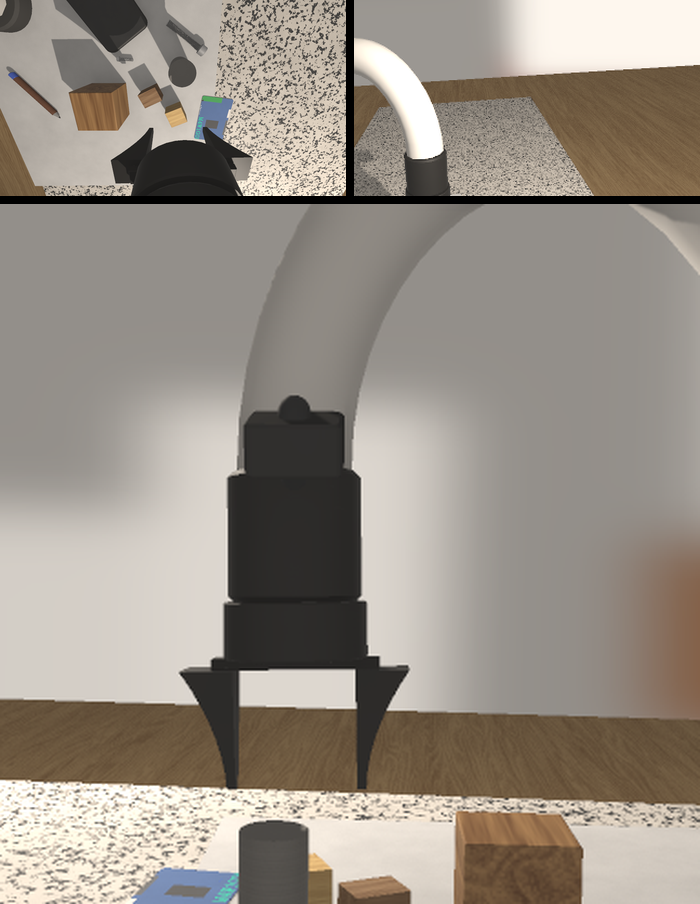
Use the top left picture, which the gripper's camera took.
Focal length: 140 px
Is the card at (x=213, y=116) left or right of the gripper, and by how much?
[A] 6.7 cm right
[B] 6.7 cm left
[A]
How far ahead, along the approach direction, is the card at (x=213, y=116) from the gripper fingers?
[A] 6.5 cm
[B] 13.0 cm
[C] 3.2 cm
[A]
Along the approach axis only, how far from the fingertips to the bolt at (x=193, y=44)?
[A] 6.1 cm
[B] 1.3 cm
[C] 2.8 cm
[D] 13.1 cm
[A]
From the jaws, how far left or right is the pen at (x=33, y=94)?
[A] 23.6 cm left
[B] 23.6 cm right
[A]
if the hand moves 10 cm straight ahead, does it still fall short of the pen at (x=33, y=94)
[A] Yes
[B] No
[B]
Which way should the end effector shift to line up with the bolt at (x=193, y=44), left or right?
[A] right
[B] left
[A]
